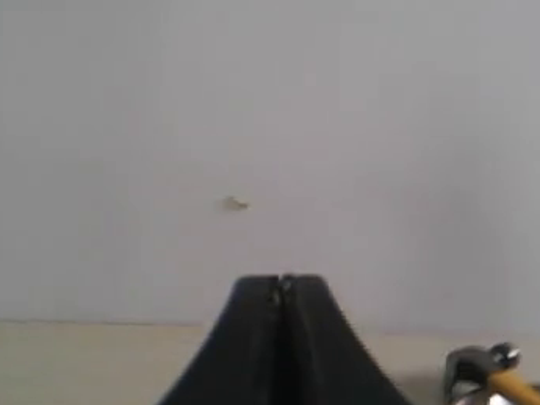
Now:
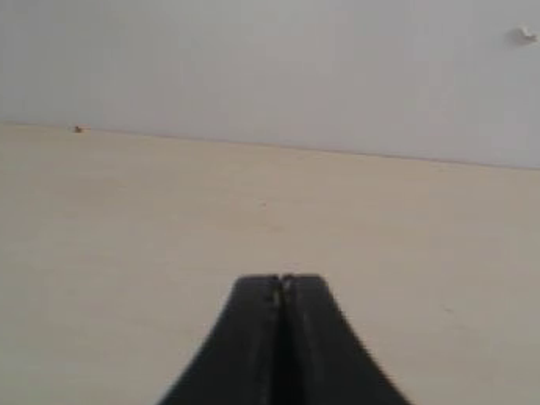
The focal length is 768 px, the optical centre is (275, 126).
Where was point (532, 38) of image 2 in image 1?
[245, 205]
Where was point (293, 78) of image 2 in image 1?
[13, 248]
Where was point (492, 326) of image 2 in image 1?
out of view
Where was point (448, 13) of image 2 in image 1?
[169, 182]
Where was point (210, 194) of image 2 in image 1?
out of view
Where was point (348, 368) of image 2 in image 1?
on the gripper
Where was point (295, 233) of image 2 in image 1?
out of view
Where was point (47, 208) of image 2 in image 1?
out of view
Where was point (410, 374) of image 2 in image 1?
out of view
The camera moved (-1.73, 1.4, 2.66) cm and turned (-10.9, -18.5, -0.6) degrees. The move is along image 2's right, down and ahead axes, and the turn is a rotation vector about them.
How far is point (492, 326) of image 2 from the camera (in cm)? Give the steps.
Match in image 1: out of view, so can't triangulate
Depth ≈ 48.6 cm
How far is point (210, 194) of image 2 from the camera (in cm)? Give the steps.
Match in image 1: out of view, so can't triangulate
Depth ≈ 62.4 cm
